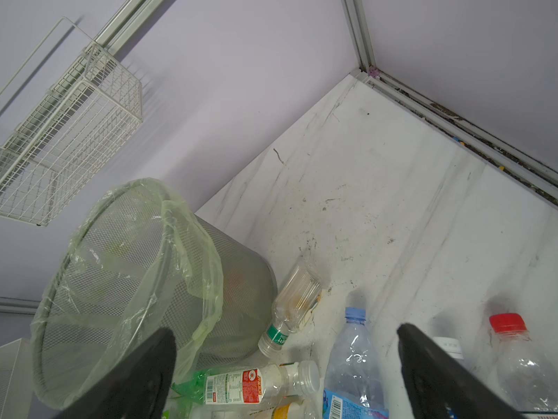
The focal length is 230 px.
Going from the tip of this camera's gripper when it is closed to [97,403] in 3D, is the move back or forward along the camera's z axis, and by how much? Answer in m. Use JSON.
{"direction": "back", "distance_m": 0.033}

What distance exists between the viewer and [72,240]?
38.3cm

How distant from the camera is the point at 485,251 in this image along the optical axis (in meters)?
0.34

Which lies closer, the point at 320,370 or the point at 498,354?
the point at 498,354

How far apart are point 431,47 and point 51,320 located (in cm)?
75.3

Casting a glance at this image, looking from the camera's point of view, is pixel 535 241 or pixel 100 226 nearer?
pixel 535 241

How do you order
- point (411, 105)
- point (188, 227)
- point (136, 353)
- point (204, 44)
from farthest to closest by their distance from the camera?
1. point (411, 105)
2. point (204, 44)
3. point (188, 227)
4. point (136, 353)

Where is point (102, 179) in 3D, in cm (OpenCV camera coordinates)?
(-43.1, -6.9, 58.4)

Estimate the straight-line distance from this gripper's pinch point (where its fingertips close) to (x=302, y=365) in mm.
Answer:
330

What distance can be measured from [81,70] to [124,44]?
0.286ft

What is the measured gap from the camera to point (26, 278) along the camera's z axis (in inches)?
27.02

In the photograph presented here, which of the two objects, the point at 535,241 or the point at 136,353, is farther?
the point at 535,241

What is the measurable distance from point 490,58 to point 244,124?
50.1 cm

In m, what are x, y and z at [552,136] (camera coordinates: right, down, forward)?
(0.406, -0.101, 0.336)

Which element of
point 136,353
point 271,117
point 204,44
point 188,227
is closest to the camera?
point 136,353

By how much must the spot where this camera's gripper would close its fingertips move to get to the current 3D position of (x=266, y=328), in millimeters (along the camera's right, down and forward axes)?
(-24, 158, 347)

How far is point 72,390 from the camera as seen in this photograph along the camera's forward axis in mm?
275

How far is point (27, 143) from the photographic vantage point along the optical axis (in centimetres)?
45.8

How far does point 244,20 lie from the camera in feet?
1.56

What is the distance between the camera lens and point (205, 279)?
288 mm

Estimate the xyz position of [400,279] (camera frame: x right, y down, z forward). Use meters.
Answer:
(0.200, 0.106, 0.384)

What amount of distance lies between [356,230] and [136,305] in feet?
1.20

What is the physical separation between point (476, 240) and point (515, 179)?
0.366 ft

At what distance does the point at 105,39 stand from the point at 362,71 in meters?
0.59

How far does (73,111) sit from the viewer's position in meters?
0.46

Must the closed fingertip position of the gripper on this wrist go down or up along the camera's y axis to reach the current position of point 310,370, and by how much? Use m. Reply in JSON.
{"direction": "down", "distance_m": 0.181}

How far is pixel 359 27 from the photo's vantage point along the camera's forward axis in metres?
0.55
